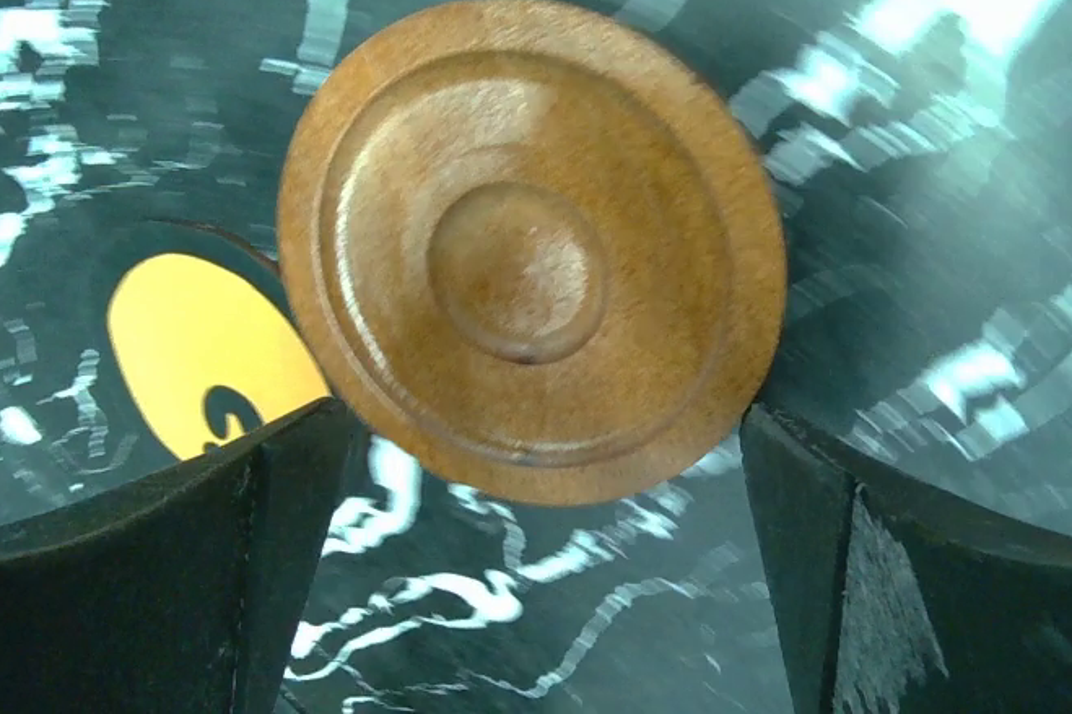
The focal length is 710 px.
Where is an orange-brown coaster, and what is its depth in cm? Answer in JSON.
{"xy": [534, 257], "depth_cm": 14.0}
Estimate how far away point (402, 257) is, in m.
0.146
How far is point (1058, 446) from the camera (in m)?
0.142
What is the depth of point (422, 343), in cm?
15.2
